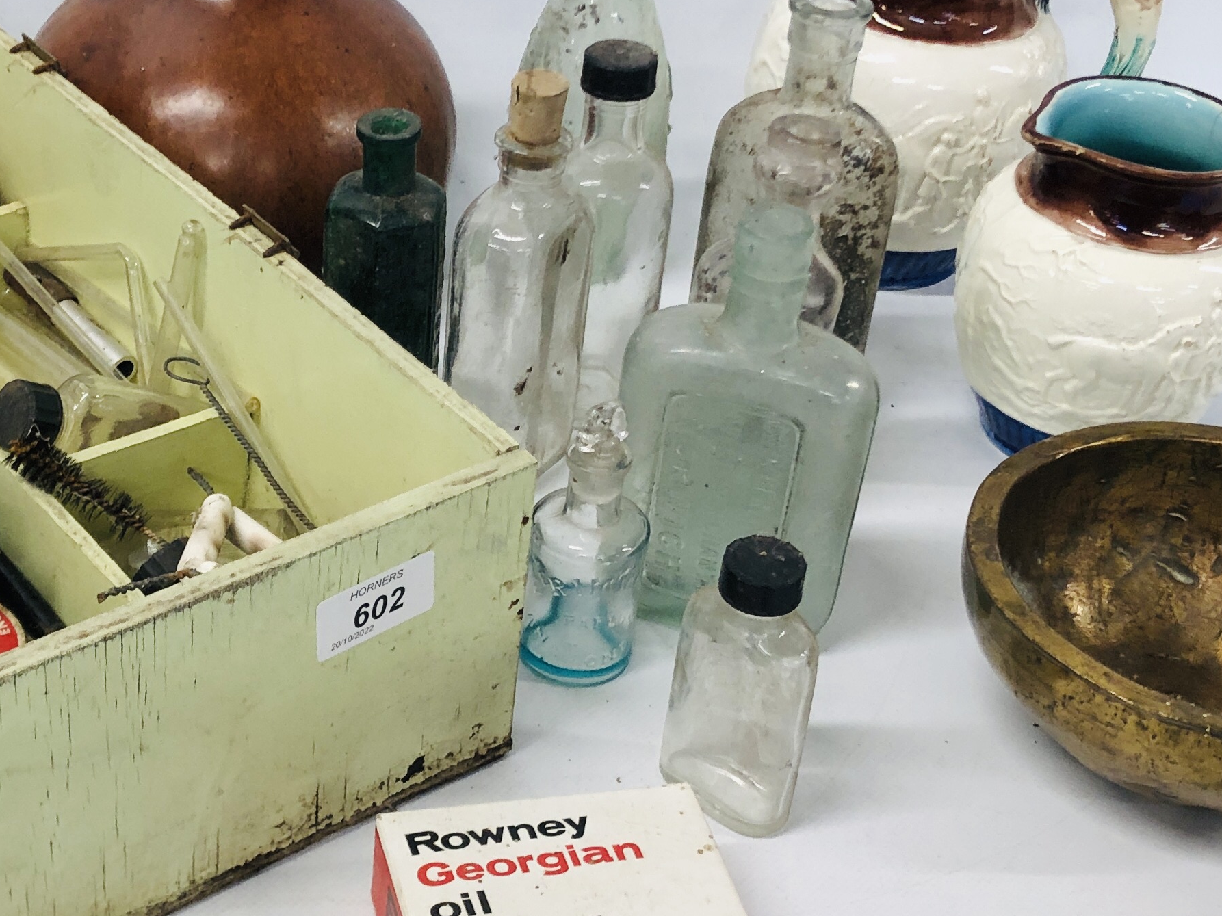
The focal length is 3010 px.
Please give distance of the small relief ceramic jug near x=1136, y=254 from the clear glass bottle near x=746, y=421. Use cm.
12.5
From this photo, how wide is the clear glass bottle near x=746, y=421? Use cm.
6.4
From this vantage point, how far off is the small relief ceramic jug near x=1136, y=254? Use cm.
82.1
